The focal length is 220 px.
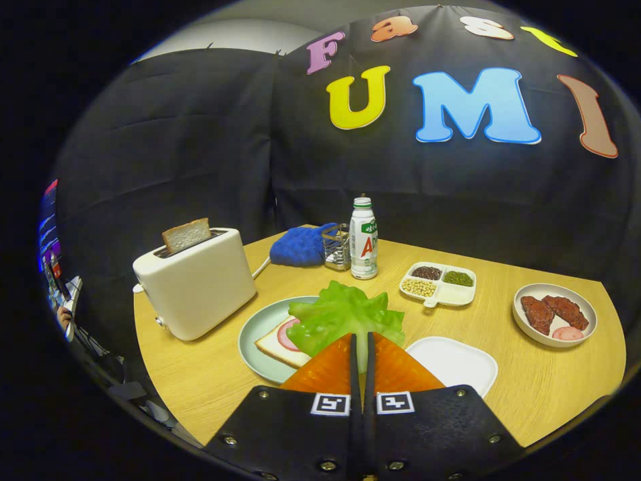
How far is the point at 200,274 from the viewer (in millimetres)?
342

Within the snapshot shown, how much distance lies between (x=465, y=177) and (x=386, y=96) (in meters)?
0.427

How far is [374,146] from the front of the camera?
0.678 metres

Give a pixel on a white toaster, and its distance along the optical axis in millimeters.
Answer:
[197,284], 335 millimeters

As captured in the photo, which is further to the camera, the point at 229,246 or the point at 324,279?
the point at 324,279

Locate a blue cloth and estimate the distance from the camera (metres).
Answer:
(301, 245), 0.624 metres

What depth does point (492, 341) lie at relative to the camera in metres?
0.233

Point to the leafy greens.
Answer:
[342,314]

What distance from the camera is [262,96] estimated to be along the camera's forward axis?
1038 mm

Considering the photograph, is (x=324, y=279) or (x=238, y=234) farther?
(x=324, y=279)

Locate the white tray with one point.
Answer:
[456, 362]

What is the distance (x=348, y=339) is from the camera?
0.420 ft

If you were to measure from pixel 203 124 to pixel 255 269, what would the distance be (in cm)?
95.6

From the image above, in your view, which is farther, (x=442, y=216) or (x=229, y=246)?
(x=442, y=216)

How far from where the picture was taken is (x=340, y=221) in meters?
0.905

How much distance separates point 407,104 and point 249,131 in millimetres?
900

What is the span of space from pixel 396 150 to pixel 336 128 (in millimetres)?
320

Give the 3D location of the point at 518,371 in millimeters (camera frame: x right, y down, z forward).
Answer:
(262, 214, 154)

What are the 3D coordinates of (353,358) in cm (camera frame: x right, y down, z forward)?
(1.5, 7.4, 10.4)

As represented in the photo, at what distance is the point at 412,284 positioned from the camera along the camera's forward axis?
0.429 m

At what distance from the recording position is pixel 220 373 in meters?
0.255

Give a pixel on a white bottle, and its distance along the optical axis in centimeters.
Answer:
(363,240), 47.5 centimeters

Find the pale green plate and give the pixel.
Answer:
(258, 321)
